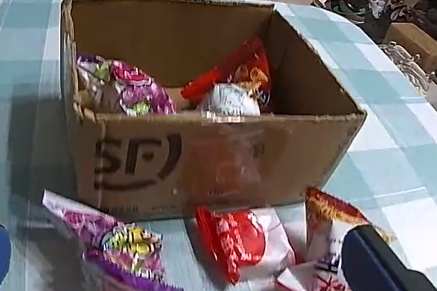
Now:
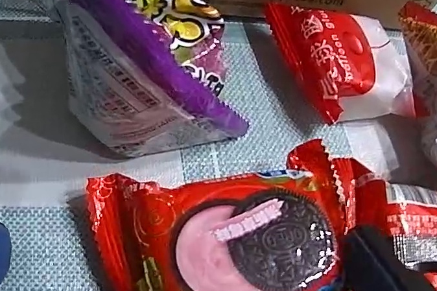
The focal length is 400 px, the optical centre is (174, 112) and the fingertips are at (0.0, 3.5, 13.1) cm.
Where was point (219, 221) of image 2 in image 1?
out of view
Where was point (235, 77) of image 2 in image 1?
[177, 258]
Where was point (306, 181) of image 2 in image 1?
out of view
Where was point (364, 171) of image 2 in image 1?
out of view
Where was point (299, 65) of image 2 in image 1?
[214, 250]
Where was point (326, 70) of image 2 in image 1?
[229, 254]
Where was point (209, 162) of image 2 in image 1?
out of view
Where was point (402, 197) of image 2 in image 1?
out of view
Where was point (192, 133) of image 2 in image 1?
out of view
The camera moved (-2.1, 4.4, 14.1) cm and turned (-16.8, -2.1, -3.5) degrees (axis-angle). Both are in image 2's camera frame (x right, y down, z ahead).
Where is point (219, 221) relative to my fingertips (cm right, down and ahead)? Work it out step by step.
Match in image 1: out of view, so can't triangulate
Estimated depth ≈ 12.1 cm
Right of the camera = (x - centre x) · depth / focal length = (219 - 174) · 12.1 / 400 = 1.4 cm
Down from the camera = (y - centre y) · depth / focal length = (221 - 112) · 12.1 / 400 = 3.3 cm
Offset = (right, down, depth) - fingertips = (1.4, 3.3, 12.1) - (0.0, 3.5, 13.1) = (1.4, -0.2, -1.0) cm
Would the fingertips close on that exact spot? yes
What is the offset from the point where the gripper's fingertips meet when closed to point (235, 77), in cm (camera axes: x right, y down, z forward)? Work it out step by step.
Match in image 1: (177, 258)
Lens distortion: too large to triangulate
Estimated depth ≈ 20.1 cm
Right of the camera = (x - centre x) · depth / focal length = (235 - 174) · 20.1 / 400 = 3.1 cm
Down from the camera = (y - centre y) · depth / focal length = (77 - 112) · 20.1 / 400 = -1.8 cm
Offset = (right, down, depth) - fingertips = (3.1, -1.8, 20.1) - (0.0, 3.5, 13.1) = (3.1, -5.3, 7.0) cm
Would the fingertips close on that exact spot? no
